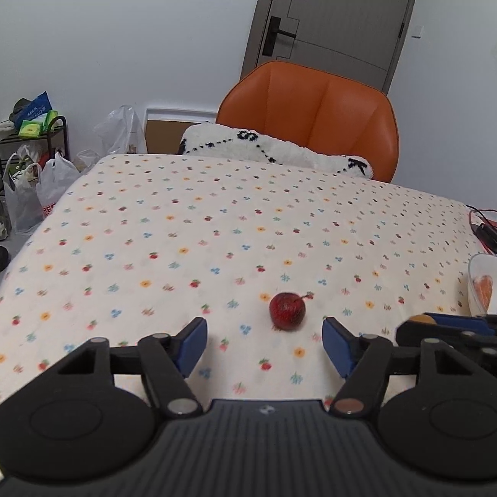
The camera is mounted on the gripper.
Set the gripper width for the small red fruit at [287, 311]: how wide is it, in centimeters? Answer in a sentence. A grasp on the small red fruit at [287, 311] requires a jaw opening of about 2.5 centimeters.
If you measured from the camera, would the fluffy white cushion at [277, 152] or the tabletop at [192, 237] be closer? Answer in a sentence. Measured from the camera, the closer of the fluffy white cushion at [277, 152] and the tabletop at [192, 237] is the tabletop.
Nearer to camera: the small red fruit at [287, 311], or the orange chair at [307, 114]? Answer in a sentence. Out of the small red fruit at [287, 311] and the orange chair at [307, 114], closest to the camera is the small red fruit.
